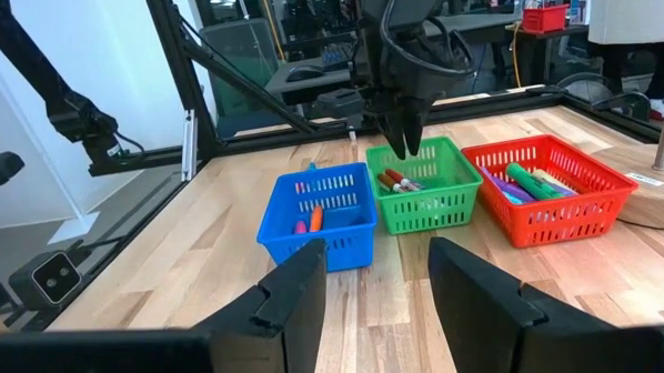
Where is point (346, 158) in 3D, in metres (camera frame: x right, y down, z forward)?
(0.027, -0.050, 0.641)

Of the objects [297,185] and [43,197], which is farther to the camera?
[43,197]

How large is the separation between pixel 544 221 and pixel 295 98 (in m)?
0.816

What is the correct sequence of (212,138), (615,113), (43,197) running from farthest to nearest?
(43,197) > (212,138) > (615,113)

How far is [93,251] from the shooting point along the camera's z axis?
47.9cm

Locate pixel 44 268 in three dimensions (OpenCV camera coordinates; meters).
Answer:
(-0.296, 0.084, 0.378)

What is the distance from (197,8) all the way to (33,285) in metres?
2.946

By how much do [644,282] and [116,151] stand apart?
923mm

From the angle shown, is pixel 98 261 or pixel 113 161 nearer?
pixel 98 261

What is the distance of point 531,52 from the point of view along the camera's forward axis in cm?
190.3

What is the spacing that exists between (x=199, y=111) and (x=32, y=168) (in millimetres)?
2099

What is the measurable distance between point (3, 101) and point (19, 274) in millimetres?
2290

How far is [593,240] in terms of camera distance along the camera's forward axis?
32.7 cm

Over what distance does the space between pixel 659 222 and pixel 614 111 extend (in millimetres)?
330

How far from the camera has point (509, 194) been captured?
38.8cm

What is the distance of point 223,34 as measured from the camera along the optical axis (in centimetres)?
250.5

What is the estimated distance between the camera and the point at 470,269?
0.080m

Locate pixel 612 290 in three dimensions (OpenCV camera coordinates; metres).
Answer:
(0.219, 0.081, 0.272)

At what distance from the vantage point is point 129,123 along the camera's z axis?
102.19 inches

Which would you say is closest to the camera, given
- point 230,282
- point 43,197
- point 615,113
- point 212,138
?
point 230,282

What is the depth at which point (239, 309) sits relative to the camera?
2.58 inches

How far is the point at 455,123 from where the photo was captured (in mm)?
698

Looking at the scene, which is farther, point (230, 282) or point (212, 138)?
point (212, 138)
